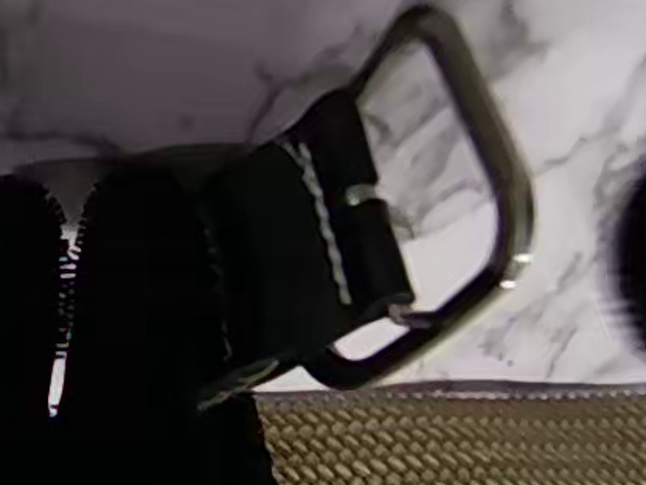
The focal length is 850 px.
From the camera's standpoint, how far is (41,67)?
0.111 meters

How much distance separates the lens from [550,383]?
263 millimetres

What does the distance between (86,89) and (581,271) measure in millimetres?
126

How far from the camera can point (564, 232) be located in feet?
0.616

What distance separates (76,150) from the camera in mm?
127

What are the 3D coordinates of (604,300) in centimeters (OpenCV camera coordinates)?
(5.8, 1.3, 21.1)

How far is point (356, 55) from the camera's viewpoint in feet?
0.418

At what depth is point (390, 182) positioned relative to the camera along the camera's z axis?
0.157 m

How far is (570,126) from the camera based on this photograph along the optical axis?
0.157m

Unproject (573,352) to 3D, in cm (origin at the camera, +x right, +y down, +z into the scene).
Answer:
(6.1, 2.8, 24.4)

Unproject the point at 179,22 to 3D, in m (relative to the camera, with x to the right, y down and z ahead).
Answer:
(-0.019, -0.029, 0.112)

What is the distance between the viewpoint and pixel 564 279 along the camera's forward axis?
0.678 ft

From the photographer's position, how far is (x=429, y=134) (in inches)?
5.84
